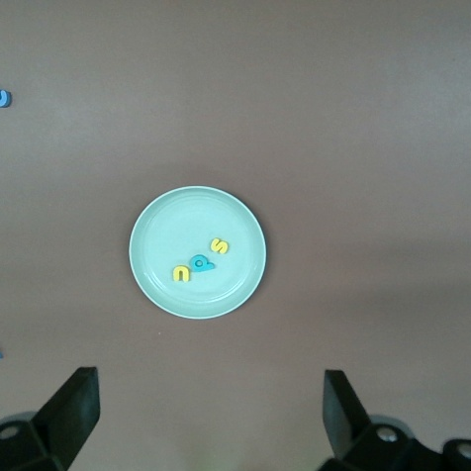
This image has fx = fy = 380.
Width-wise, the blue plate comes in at 19.9 cm.
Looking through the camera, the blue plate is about 57.2 cm away.
